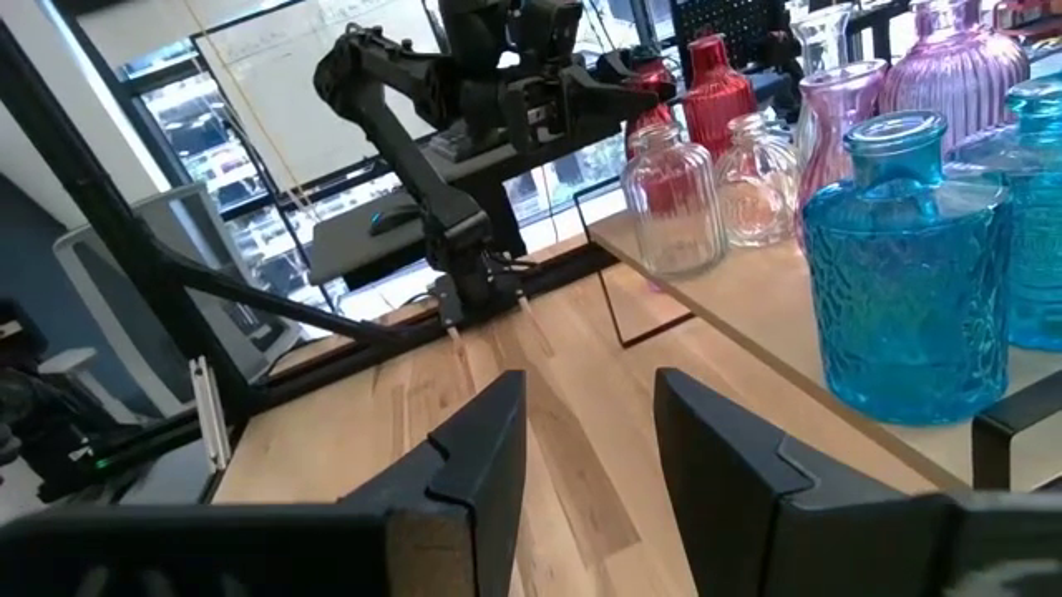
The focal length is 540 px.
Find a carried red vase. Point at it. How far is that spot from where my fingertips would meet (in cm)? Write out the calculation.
Where the fingertips would meet: pixel (594, 391), depth ≈ 10.9 cm
Carried red vase: pixel (720, 100), depth ≈ 44.2 cm
Ahead = object depth − fingertip depth = 44.2 − 10.9 = 33.3 cm
Right of the fingertips ≈ 13.6 cm
Down from the fingertips ≈ -18.2 cm
Straight-line distance = √(ahead² + right² + down²) = √(33.3² + 13.6² + (-18.2)²) = 40.3 cm
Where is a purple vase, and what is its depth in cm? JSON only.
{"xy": [953, 77], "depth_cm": 25.7}
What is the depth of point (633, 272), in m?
0.745
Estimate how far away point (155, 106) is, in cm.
296.0
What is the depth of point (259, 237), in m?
3.268
